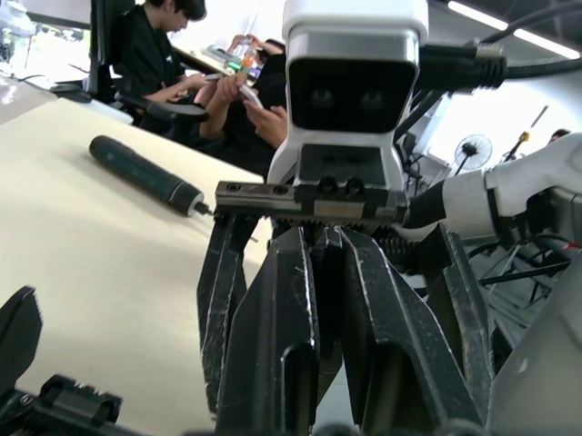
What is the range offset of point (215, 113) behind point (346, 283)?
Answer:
97.5 centimeters.
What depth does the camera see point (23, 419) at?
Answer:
14.7 centimeters.
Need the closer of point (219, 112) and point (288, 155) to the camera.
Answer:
Point (288, 155).
